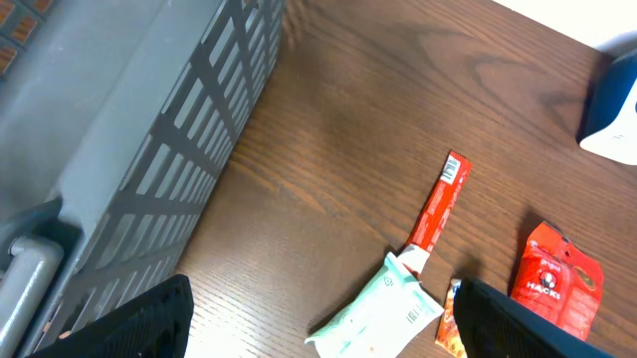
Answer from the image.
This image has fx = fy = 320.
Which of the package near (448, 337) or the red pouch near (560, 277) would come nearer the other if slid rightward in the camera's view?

the package

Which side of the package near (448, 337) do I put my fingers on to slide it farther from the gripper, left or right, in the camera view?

left

